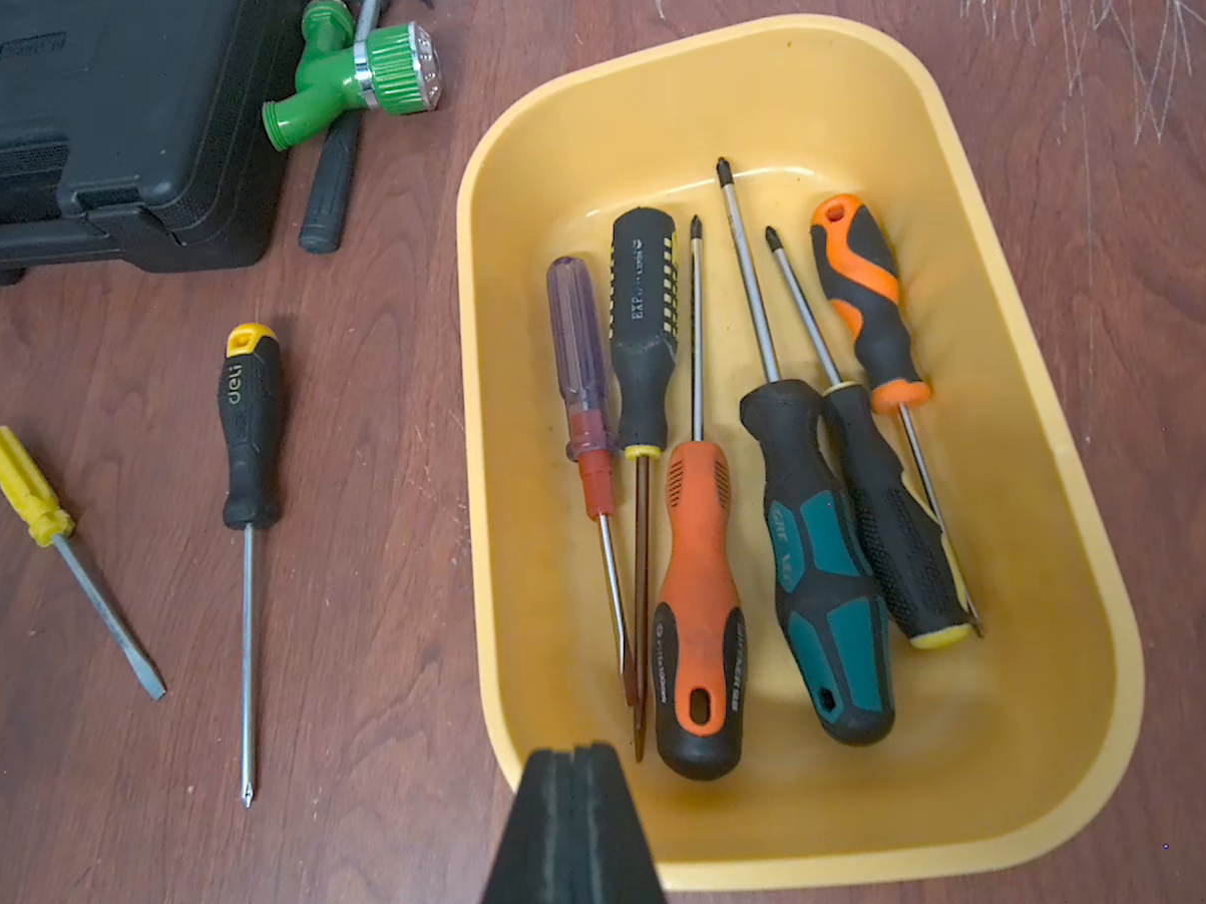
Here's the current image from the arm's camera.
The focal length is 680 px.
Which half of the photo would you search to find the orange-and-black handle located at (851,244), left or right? right
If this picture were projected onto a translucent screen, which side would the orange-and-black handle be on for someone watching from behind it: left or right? left
